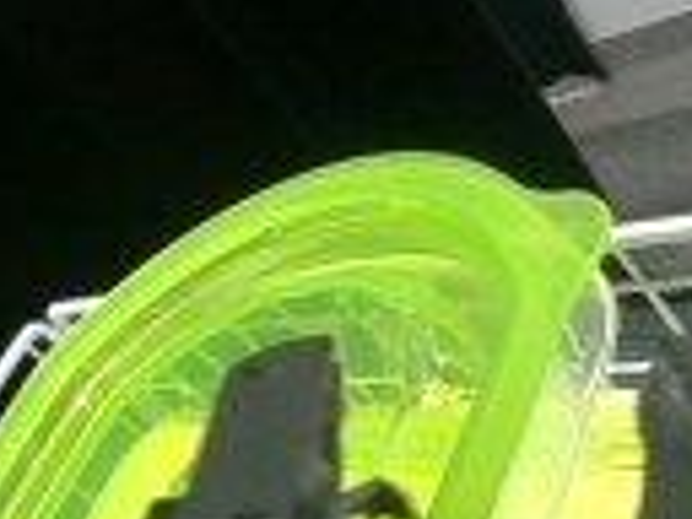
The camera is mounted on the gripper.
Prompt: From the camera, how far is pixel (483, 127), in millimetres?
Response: The depth is 1497 mm.

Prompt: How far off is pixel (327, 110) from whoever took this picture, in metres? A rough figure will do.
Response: It's 1.50 m away.

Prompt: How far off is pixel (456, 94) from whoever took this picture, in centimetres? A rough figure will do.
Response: 149 cm.

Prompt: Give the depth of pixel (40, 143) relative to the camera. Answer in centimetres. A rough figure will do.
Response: Around 129 cm.

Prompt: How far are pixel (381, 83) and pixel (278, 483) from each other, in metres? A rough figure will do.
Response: 1.43 m

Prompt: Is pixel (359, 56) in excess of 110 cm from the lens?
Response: yes

